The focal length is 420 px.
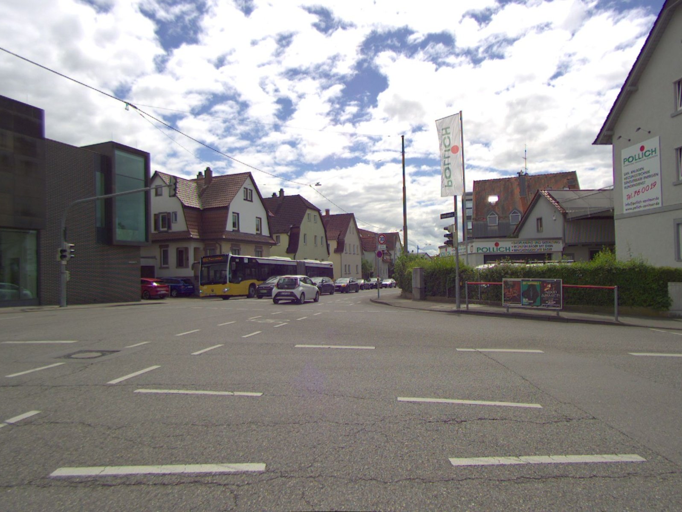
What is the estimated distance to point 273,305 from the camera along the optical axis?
1789 centimetres

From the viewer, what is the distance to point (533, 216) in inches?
1144

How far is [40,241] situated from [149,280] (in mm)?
8740

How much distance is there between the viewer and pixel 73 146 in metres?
24.3

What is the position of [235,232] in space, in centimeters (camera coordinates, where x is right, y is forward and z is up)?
(-941, 3743, 198)

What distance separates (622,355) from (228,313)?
35.6 feet

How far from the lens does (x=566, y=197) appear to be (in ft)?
83.6

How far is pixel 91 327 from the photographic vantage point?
10107 millimetres

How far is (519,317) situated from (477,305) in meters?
2.35

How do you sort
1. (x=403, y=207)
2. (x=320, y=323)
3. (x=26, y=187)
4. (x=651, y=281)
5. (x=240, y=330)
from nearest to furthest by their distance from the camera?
(x=240, y=330), (x=320, y=323), (x=651, y=281), (x=26, y=187), (x=403, y=207)

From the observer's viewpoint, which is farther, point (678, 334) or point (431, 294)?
point (431, 294)

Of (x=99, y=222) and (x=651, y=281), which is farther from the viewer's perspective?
(x=99, y=222)

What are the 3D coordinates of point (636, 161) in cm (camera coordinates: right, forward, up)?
(1400, 2002, 430)

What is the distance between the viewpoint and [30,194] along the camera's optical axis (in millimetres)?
21689

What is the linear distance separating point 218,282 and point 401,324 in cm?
1873

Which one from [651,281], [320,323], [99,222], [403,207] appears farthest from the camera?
[403,207]

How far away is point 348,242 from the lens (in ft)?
217

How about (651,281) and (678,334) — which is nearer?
(678,334)

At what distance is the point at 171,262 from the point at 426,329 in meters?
30.9

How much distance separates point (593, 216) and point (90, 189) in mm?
30978

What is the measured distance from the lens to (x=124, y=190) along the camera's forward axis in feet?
69.0

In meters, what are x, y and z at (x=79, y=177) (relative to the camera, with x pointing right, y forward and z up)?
(-15.42, 24.64, 4.46)

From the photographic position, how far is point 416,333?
30.6 feet
